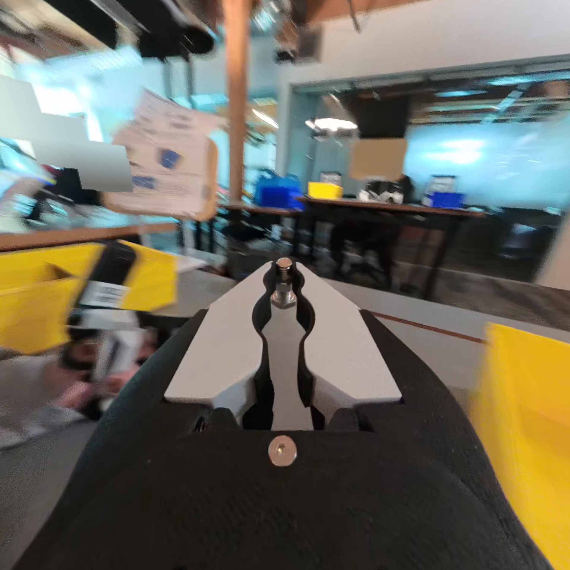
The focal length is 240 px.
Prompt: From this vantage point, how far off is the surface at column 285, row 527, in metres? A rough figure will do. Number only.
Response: 0.04

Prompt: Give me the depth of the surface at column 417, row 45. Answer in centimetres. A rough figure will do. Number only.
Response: 289

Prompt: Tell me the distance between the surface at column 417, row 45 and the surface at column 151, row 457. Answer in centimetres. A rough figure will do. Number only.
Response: 439

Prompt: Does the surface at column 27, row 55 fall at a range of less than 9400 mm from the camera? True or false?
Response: True.

